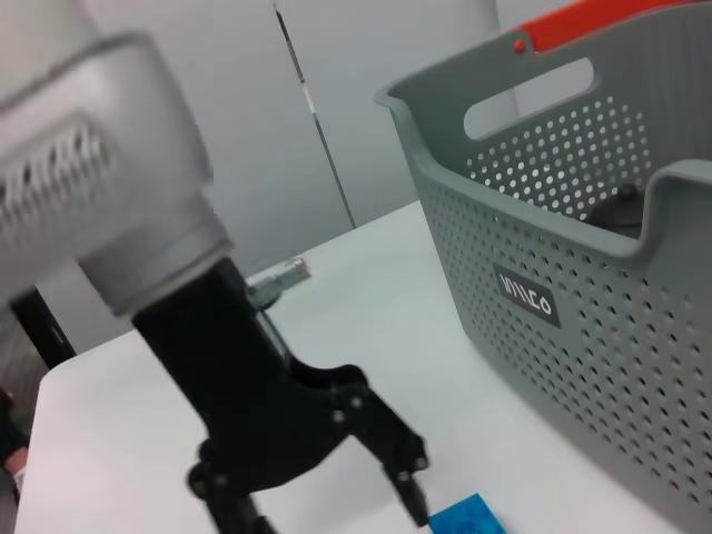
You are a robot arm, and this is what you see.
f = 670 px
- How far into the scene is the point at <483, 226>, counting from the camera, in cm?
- The camera is 34.8 centimetres from the point at <483, 226>.
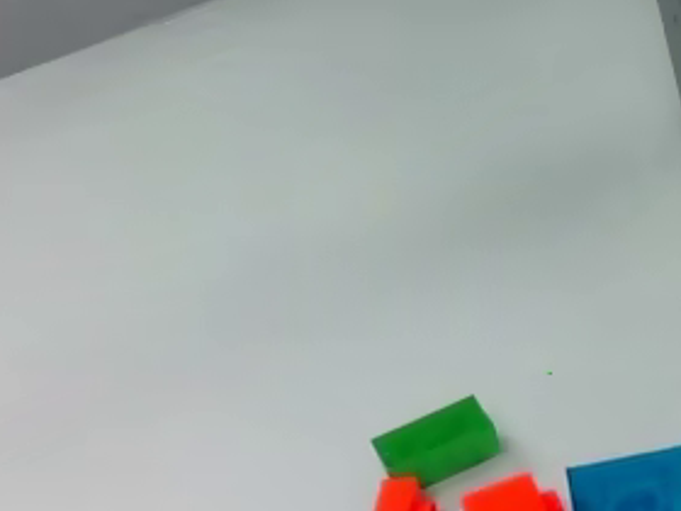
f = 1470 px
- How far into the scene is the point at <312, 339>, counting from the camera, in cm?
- The camera is 46.5 centimetres from the point at <312, 339>.
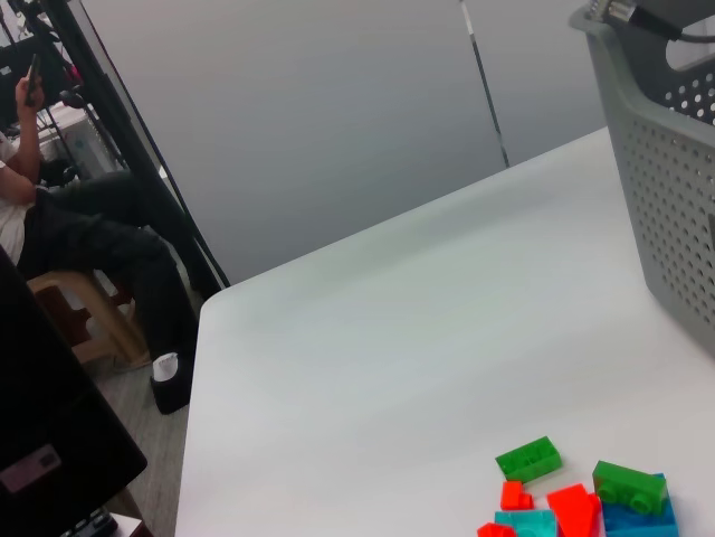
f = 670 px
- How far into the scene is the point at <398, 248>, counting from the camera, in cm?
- The camera is 65.0 centimetres from the point at <398, 248>.
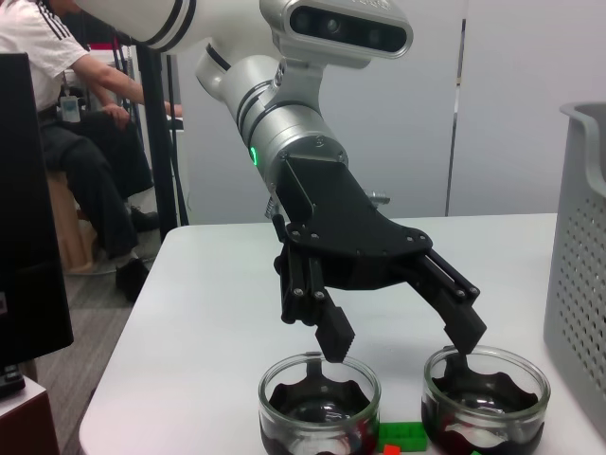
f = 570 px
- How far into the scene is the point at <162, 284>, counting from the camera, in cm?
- The camera is 57.2 centimetres from the point at <162, 284>.
